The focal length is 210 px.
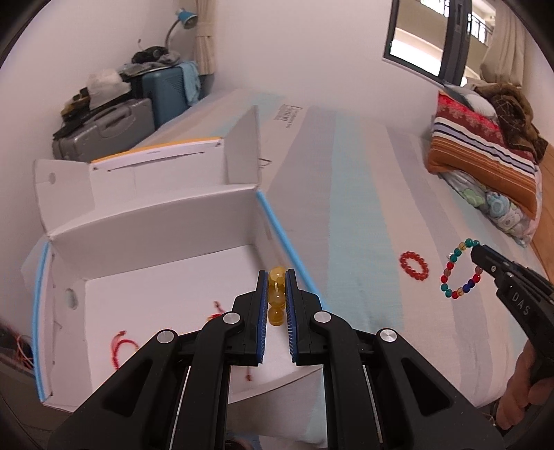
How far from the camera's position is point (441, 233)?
18.49 inches

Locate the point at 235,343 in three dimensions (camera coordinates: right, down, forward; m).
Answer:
(-0.014, 0.040, 0.065)

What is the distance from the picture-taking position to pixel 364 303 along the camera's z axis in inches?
12.19

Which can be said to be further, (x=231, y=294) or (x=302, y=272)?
(x=231, y=294)

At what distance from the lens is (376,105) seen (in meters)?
0.969

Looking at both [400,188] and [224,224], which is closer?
[224,224]

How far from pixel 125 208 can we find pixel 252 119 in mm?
214

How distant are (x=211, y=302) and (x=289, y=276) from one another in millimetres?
216

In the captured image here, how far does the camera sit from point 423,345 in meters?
0.255

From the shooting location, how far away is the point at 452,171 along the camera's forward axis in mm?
695

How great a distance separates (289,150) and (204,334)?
683mm

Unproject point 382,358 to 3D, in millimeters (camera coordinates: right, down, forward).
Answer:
(34, 42, 52)

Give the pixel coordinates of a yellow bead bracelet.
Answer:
[277, 299]

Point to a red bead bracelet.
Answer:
(414,266)

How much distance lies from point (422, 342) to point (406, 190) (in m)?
0.510

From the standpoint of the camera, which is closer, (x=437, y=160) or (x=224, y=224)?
(x=224, y=224)

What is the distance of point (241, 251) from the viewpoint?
353 mm

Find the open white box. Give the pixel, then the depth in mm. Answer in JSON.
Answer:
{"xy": [156, 222], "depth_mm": 253}

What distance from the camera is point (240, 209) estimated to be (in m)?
0.300

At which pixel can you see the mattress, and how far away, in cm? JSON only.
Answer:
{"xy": [346, 208], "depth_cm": 48.4}

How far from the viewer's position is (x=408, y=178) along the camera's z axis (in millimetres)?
680
